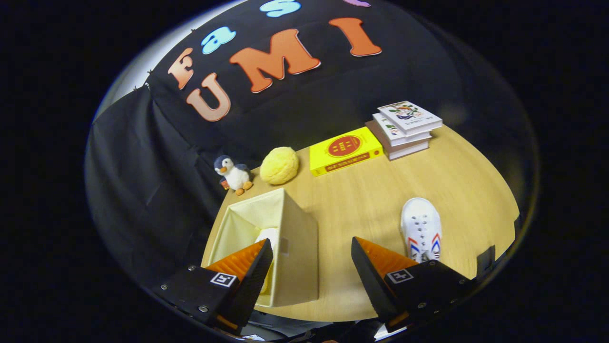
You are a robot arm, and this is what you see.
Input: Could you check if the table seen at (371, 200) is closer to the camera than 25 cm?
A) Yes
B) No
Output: B
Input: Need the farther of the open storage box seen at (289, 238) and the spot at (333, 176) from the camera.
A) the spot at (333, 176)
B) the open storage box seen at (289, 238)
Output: A
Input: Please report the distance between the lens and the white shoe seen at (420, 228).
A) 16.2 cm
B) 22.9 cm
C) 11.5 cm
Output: B
